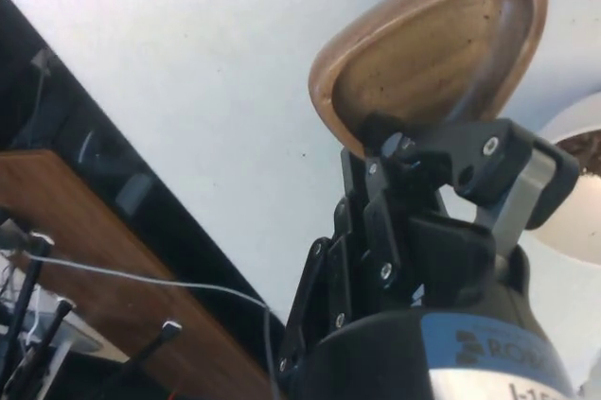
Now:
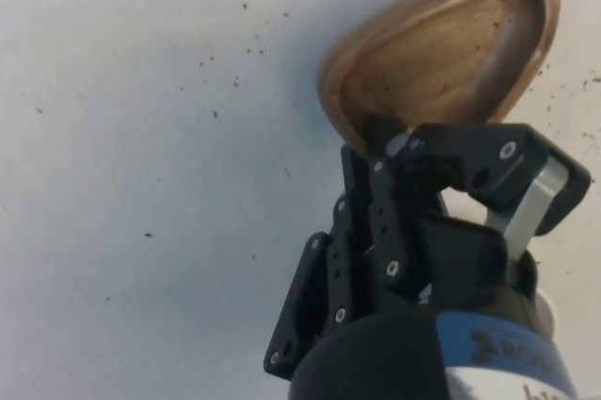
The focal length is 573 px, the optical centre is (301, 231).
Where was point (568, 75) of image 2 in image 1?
out of view
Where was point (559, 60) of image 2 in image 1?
out of view
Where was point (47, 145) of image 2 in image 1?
[247, 9]
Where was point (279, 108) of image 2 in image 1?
out of view
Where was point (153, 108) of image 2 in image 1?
out of view
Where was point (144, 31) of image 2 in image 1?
out of view
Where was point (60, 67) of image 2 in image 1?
out of view
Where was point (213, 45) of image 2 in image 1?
out of view
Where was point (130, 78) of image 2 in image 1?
out of view
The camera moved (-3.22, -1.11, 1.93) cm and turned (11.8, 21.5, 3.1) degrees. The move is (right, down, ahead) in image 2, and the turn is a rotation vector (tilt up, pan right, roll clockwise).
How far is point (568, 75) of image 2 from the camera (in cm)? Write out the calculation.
Match in image 1: out of view, so can't triangulate
Depth by eye ≈ 27.5 cm
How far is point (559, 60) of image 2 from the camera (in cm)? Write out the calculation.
Match in image 1: out of view, so can't triangulate
Depth by eye ≈ 27.0 cm
